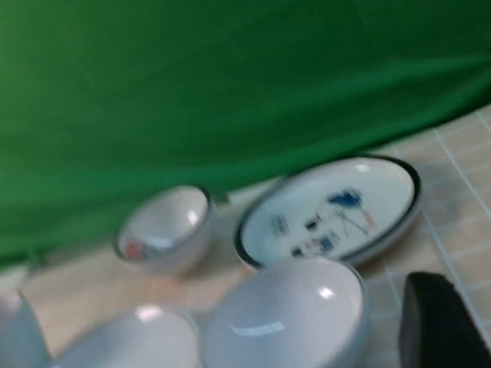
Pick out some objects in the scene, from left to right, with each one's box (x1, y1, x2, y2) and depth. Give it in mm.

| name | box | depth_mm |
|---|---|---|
| white bowl | [114, 186, 218, 274] | 622 |
| white plate | [235, 156, 421, 269] | 569 |

